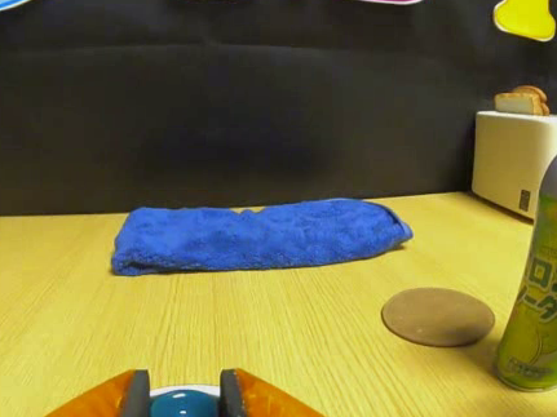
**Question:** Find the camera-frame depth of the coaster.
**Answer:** The camera is separated from the coaster by 0.310 metres.

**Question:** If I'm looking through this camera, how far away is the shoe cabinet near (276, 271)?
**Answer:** I can't spot any shoe cabinet.

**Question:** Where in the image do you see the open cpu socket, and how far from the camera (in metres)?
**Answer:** I can't tell, because I don't see any open cpu socket.

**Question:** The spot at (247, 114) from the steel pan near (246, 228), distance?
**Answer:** This image doesn't seem to have a steel pan in it.

